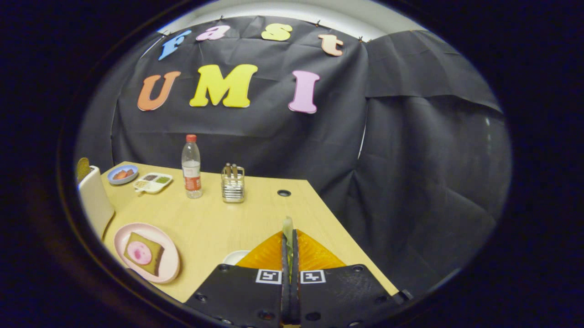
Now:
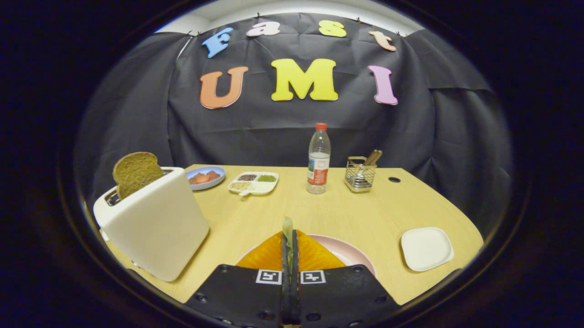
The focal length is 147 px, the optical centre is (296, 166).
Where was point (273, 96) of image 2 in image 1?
[191, 102]
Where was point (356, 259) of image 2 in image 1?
[174, 255]
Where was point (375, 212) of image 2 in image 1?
[226, 224]
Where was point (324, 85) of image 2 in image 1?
[239, 91]
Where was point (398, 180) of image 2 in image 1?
[289, 193]
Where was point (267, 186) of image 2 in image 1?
[157, 187]
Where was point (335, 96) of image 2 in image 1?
[246, 103]
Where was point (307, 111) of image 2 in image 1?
[218, 118]
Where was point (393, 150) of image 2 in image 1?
[307, 160]
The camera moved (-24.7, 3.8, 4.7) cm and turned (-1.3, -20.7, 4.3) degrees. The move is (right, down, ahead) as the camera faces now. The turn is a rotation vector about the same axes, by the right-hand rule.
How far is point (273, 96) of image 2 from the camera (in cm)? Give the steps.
In image 1: (191, 102)
Lens distortion: too large to triangulate
Estimated depth: about 67.8 cm
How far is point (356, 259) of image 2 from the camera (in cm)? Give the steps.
In image 1: (174, 255)
Lens distortion: too large to triangulate
Estimated depth: about 17.0 cm
